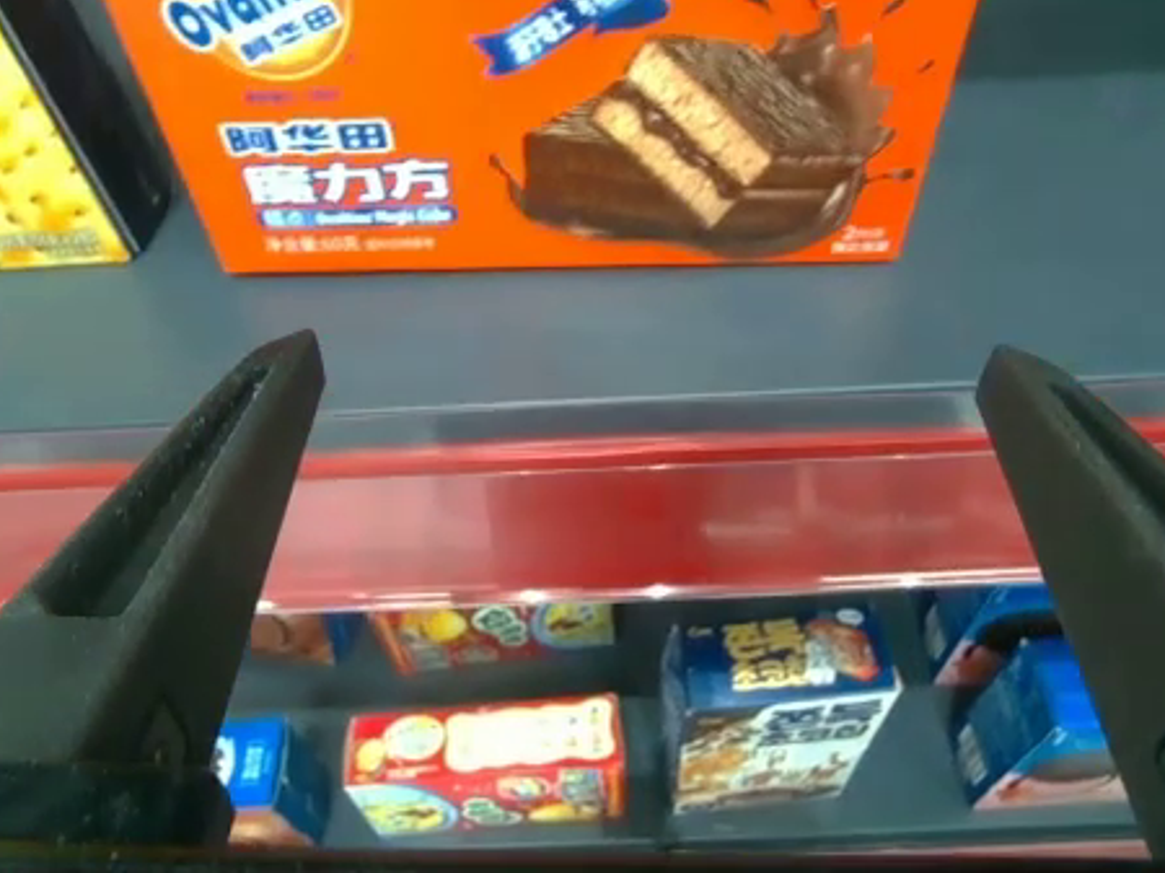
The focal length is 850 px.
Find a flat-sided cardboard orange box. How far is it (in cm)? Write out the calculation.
Location: (532, 97)
Edges: (154, 107), (943, 107)
Span in the image = 943 − 154 = 789 px
Actual span ≈ 17.6 cm
Depth = focal length × actual span ÷ span in the image = 850 × 17.6 ÷ 789 = 19.0 cm
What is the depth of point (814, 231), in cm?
21.4
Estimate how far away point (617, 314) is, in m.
0.212
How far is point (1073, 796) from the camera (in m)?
0.473
